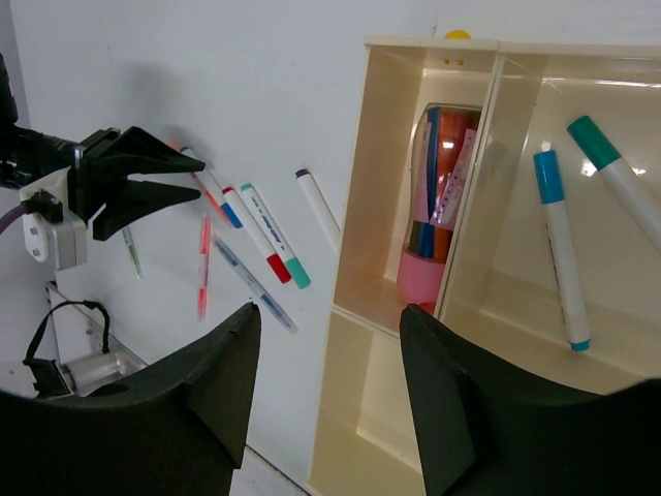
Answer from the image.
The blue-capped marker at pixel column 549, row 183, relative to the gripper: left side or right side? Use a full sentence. Horizontally, the blue-capped marker at pixel column 549, row 183 is offset from the gripper to the right.
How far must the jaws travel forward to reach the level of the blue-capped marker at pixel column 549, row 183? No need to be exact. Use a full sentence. For the fingertips to be even with the blue-capped marker at pixel column 549, row 183, the arm must advance 0.10 m.
